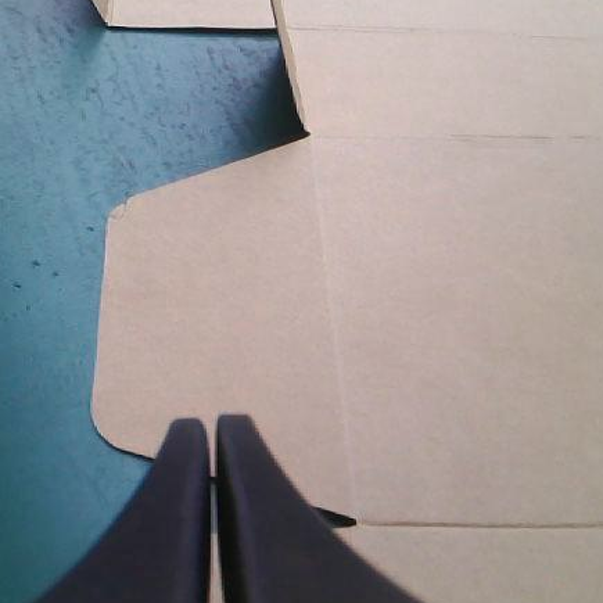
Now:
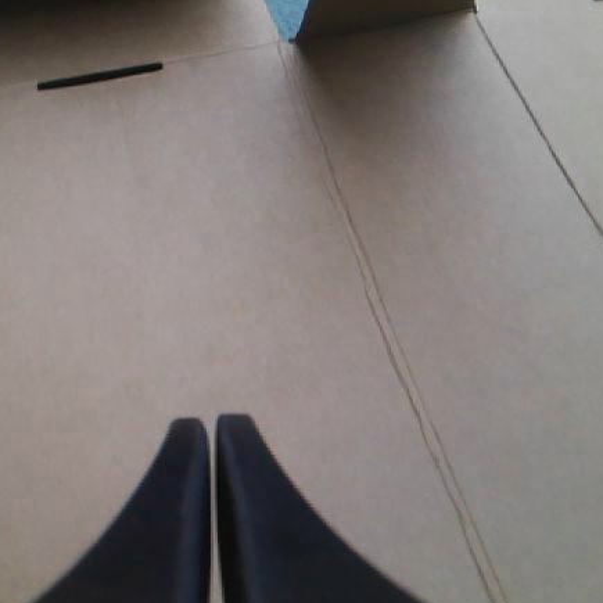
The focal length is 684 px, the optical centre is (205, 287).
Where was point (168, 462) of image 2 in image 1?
on the gripper
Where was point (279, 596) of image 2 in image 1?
on the gripper
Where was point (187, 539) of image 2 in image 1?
on the gripper
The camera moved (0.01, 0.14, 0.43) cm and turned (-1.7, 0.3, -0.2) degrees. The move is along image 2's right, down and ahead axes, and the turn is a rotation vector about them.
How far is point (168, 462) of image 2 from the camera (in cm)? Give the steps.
Match in image 1: it moves with the camera, so can't triangulate
Depth ≈ 10.0 cm
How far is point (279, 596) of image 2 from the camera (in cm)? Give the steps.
Match in image 1: it moves with the camera, so can't triangulate
Depth ≈ 6.7 cm
